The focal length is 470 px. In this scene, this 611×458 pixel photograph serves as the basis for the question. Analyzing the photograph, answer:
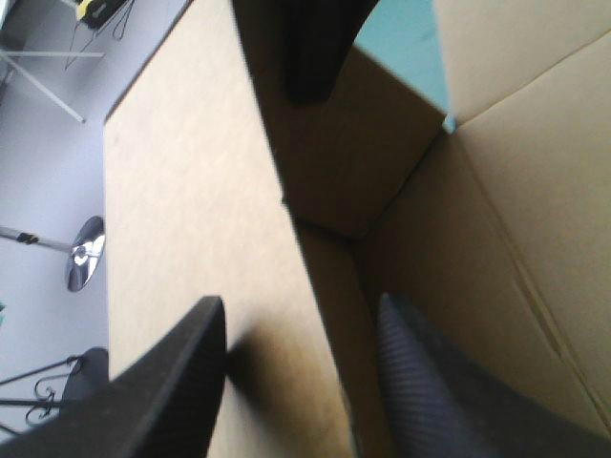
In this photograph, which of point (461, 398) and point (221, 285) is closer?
point (461, 398)

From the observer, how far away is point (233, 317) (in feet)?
0.408

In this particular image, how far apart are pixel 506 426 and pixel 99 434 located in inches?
2.15

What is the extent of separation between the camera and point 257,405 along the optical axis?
11.2cm

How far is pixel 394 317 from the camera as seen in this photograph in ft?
0.337

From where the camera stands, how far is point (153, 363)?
0.084 metres

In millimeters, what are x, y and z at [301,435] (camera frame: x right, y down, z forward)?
(0, 49, 101)

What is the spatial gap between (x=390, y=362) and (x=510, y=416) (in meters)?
0.037

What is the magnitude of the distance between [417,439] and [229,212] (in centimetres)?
7.5

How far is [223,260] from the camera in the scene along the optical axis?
132mm

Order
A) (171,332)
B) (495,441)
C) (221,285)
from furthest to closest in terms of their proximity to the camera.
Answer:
(221,285), (171,332), (495,441)

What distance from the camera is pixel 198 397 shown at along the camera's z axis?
0.090 metres

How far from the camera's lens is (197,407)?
0.090 m

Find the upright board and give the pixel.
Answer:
[192,191]

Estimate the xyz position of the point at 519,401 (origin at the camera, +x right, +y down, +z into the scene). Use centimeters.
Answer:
(3.3, 3.0, 7.3)

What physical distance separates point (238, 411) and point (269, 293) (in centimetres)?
3.0

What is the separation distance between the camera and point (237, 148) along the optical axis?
5.42 inches

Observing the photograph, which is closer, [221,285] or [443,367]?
[443,367]
